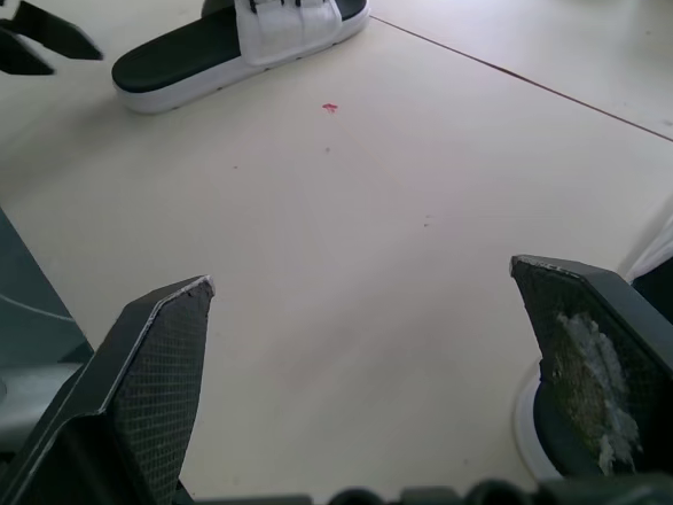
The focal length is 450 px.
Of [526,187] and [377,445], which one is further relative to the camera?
[526,187]

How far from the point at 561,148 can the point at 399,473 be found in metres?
0.224

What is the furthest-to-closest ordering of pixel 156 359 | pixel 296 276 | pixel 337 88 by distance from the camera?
pixel 337 88, pixel 296 276, pixel 156 359

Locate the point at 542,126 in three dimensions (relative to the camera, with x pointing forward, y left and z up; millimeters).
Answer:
(304, -141, 86)

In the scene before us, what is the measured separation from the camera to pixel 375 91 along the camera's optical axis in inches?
13.49

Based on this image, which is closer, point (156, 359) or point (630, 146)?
point (156, 359)

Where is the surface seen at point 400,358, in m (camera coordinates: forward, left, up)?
(0.216, -0.031, -0.051)

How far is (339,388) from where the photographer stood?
209 millimetres

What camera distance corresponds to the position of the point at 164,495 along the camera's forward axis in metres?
0.069

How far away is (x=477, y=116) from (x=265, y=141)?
0.152m

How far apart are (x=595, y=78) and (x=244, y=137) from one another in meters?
0.263

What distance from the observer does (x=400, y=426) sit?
0.641ft

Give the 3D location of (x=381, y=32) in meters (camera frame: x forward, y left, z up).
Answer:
(0.386, -0.039, 0.191)

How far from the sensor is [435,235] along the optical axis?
26.0 cm

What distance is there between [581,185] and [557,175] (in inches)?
0.60

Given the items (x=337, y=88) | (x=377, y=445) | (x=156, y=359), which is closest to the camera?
(x=156, y=359)

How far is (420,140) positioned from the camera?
0.308 m

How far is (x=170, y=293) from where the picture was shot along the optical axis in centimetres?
8.6

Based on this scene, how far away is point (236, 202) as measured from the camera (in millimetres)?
287

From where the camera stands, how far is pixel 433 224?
0.870ft

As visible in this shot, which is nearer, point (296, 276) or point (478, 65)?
point (296, 276)

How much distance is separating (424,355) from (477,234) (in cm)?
8.2

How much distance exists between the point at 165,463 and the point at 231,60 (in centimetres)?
34.5
